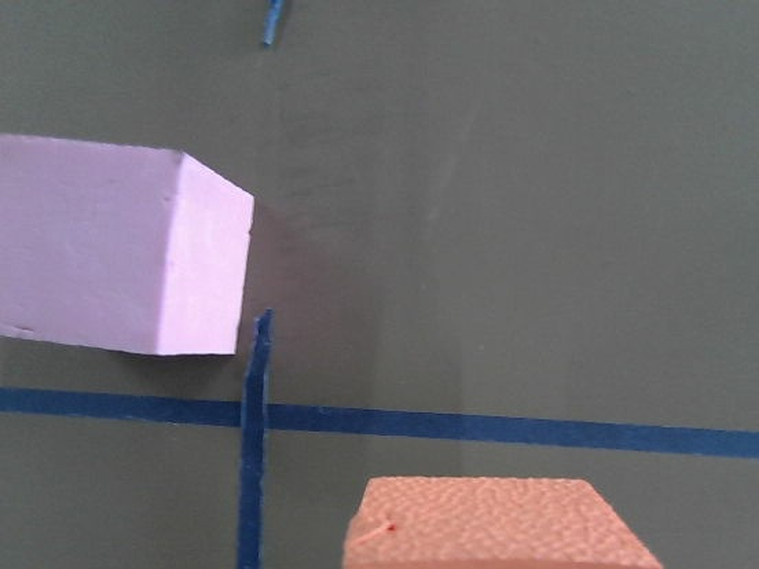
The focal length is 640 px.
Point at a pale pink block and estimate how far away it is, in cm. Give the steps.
Position in the image: (124, 239)
Edges: (108, 348), (129, 146)
Apparent size = √((129 - 108)² + (348 - 146)²) = 203 px
Real size ≈ 6.1 cm
Depth = focal length · real size / apparent size = 640 · 6.1 / 203 = 19.2 cm
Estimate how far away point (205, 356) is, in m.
0.249
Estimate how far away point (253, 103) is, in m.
0.254
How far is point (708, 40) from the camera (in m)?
0.246
